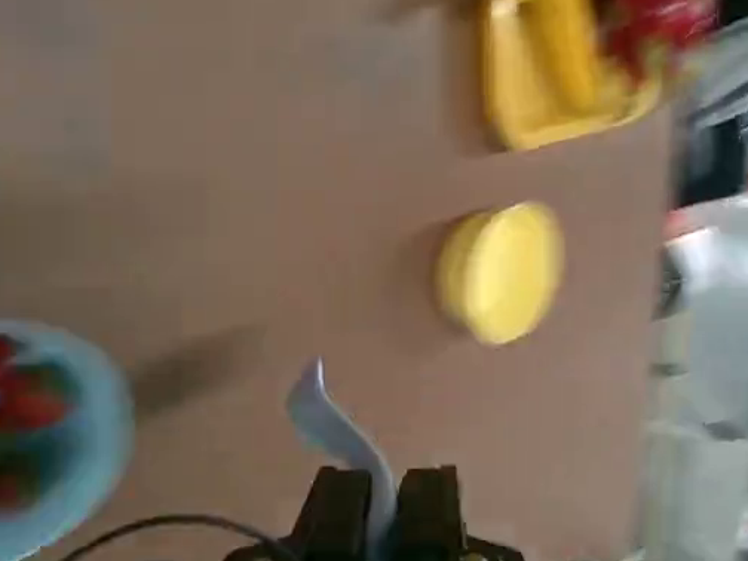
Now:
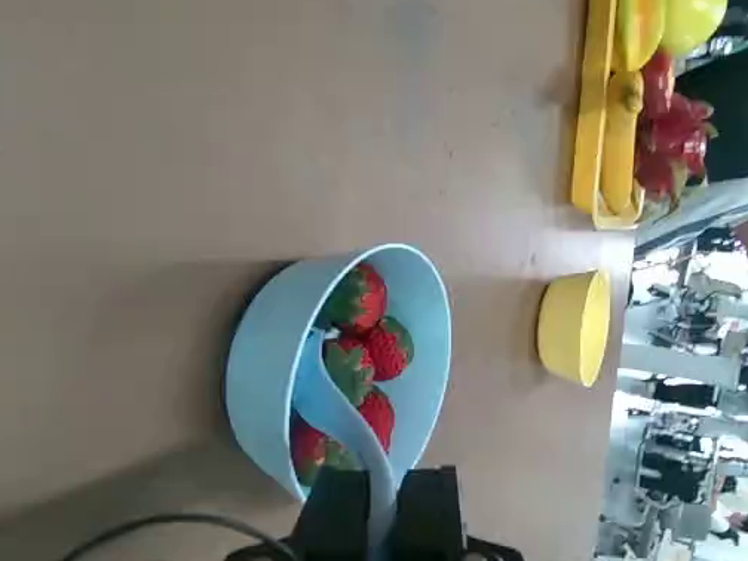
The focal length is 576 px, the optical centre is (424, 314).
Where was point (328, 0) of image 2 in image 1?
out of view
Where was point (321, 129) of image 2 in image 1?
out of view
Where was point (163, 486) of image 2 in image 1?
out of view
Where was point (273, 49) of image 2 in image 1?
out of view
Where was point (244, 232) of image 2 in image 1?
out of view
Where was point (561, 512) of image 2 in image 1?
[549, 447]
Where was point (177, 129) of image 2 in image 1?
out of view
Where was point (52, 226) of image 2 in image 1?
out of view
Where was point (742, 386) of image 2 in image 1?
out of view
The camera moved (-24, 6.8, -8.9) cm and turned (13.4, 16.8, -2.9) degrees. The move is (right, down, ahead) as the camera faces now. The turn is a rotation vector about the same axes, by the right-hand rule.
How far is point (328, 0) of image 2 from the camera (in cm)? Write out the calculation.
Match in image 1: out of view, so can't triangulate
Depth by eye ≈ 25.5 cm
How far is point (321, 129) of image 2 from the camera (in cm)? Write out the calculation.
Match in image 1: out of view, so can't triangulate
Depth by eye ≈ 26.2 cm
